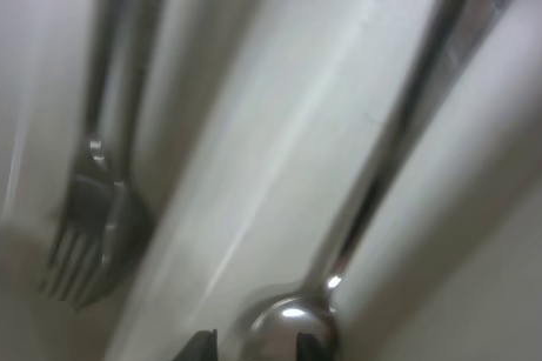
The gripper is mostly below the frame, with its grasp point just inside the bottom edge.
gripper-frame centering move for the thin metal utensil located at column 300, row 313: 2.0 centimeters right, 3.3 centimeters down.
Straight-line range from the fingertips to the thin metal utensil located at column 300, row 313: 6.7 centimeters.
